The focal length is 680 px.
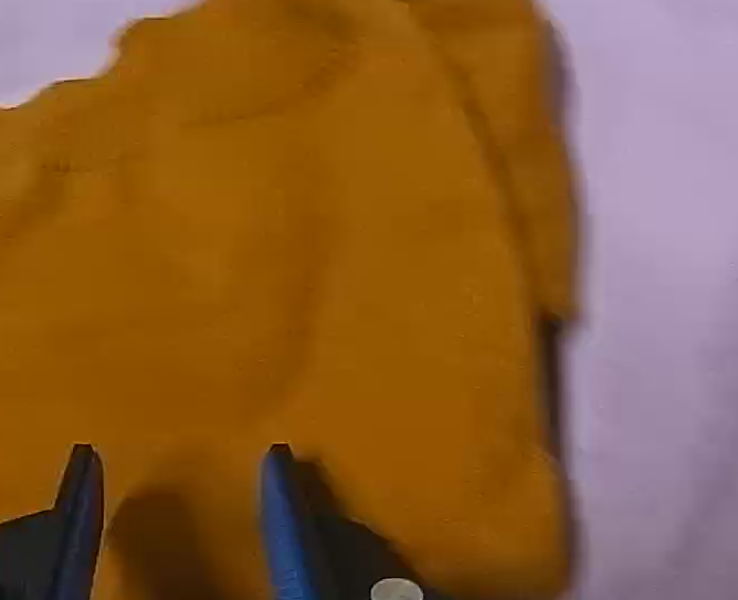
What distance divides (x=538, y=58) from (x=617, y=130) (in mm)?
30

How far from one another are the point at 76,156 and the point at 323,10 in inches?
3.50

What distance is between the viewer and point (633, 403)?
0.133m

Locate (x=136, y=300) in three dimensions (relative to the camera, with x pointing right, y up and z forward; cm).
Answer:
(-5.7, 0.0, 16.0)

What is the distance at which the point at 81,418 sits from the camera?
0.476 ft

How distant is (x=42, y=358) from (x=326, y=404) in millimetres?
75

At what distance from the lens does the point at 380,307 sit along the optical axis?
14.5cm

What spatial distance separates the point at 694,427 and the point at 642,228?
5.4 cm

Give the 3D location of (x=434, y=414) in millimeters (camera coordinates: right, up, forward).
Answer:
(13, -21, 127)

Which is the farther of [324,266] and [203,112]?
[203,112]

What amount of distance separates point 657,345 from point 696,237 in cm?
3.4

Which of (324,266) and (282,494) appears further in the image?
(324,266)

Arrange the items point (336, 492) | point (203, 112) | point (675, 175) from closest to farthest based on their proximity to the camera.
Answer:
1. point (336, 492)
2. point (675, 175)
3. point (203, 112)

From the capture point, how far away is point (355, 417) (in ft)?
0.436

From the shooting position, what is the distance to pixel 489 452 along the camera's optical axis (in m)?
0.121

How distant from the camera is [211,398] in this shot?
143 millimetres

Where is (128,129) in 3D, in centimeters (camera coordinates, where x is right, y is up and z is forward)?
(-7.2, 5.3, 19.5)

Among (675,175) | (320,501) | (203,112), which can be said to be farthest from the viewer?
(203,112)

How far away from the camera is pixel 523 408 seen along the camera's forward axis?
126 millimetres

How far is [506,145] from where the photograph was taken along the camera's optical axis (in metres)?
0.164

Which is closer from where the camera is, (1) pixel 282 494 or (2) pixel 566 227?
(1) pixel 282 494

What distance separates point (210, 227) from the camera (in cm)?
16.7
